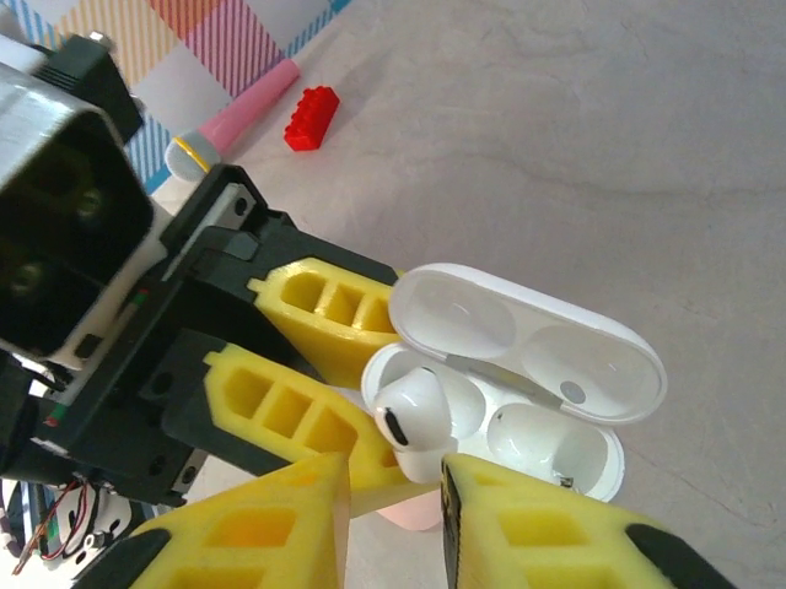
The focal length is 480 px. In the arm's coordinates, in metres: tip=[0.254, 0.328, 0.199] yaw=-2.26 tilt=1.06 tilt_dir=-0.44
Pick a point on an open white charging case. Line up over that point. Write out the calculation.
Open white charging case: at (528, 368)
Spot straight below the gripper: (408, 484)
Gap right in the picture ≈ 0.026 m
Gap up in the picture ≈ 0.023 m
Picture right, in the arm's axes = (cos(yaw), sin(yaw)) = (cos(-2.26), sin(-2.26)) = (-0.636, -0.772)
Picture up, in the arm's axes = (-sin(yaw), cos(yaw)) = (0.772, -0.636)
Move = gap right × picture right + gap up × picture up = 0.026 × (-0.636, -0.772) + 0.023 × (0.772, -0.636) = (0.001, -0.035) m
Target = tip + move = (0.254, 0.328) + (0.001, -0.035) = (0.255, 0.293) m
Length of the move = √(0.001² + (-0.035)²) = 0.035 m
Lined up already (within 0.02 m)? 0.035 ≥ 0.02, so no
